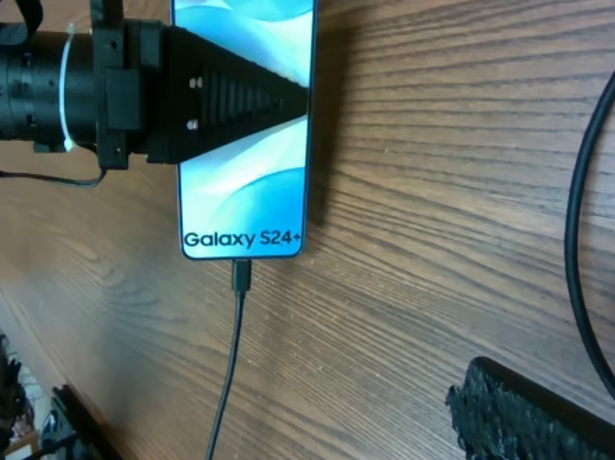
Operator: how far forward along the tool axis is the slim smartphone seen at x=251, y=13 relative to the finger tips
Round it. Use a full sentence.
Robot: Measured along the approach axis, the fingertips are short of the slim smartphone seen at x=251, y=13 by 7 inches.
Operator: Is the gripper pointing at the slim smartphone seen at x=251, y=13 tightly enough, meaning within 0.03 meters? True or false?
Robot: false
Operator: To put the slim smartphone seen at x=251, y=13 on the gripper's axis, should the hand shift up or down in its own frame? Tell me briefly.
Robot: Go up.
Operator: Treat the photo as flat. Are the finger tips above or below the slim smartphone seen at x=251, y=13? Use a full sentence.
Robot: In the photo, the finger tips are below the slim smartphone seen at x=251, y=13.
